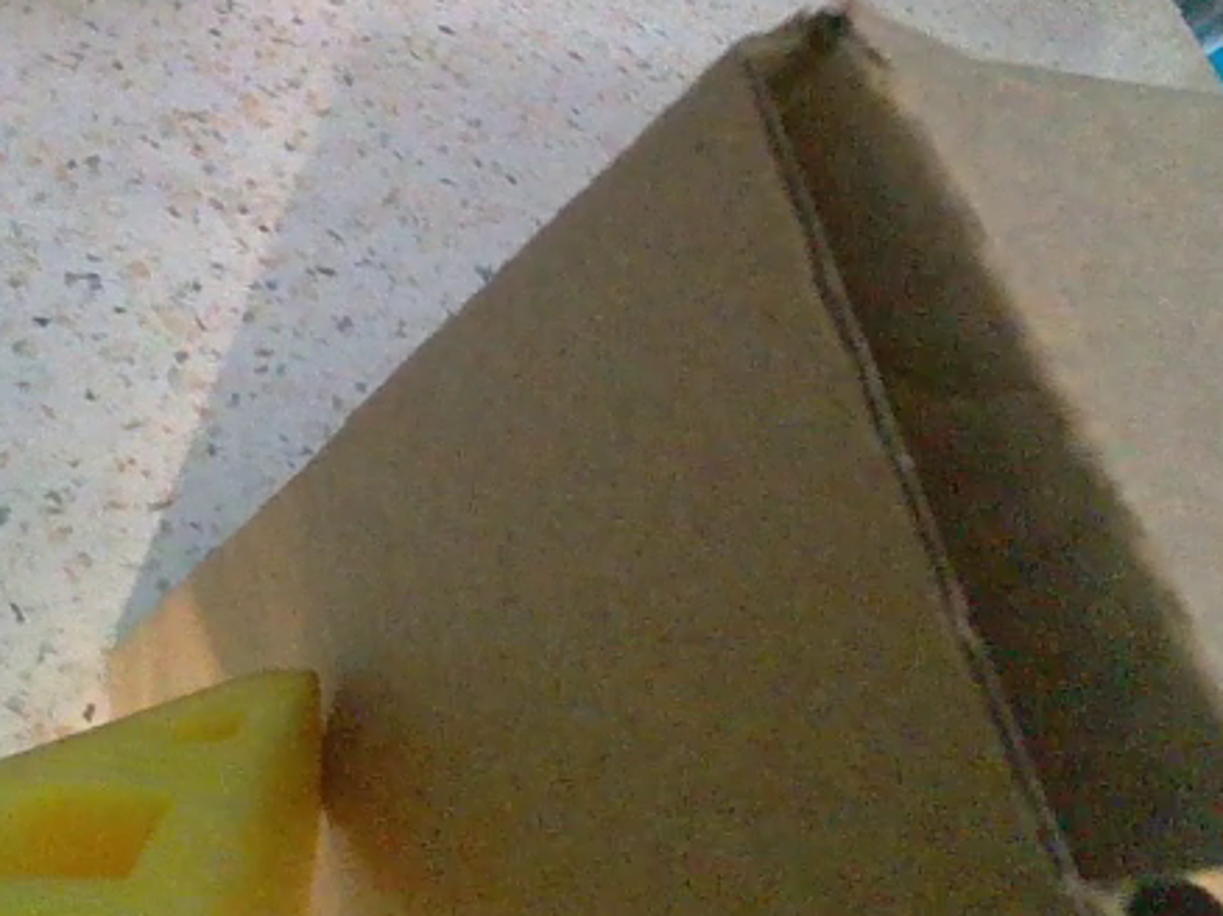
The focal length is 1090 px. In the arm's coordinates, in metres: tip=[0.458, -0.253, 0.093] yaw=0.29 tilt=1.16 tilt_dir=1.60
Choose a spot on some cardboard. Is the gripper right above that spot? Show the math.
Cardboard: pixel (922, 344)
Where the gripper would land: (481, 735)
Offset right in the picture ≈ -0.009 m, ignoring height (the point only appears right of the landing spot because of the viewpoint)
Offset up in the picture ≈ 0.004 m
Picture right, in the arm's axes = (cos(yaw), sin(yaw)) = (cos(0.29), sin(0.29)) = (0.958, 0.286)
Picture up, in the arm's axes = (-sin(yaw), cos(yaw)) = (-0.286, 0.958)
Move = offset right × picture right + offset up × picture up = -0.009 × (0.958, 0.286) + 0.004 × (-0.286, 0.958) = (-0.010, 0.001) m
Target = tip + move = (0.458, -0.253) + (-0.010, 0.001) = (0.448, -0.252) m
Length of the move = √((-0.010)² + 0.001²) = 0.010 m
Lined up (within 0.02 m)? 0.010 < 0.02, so yes
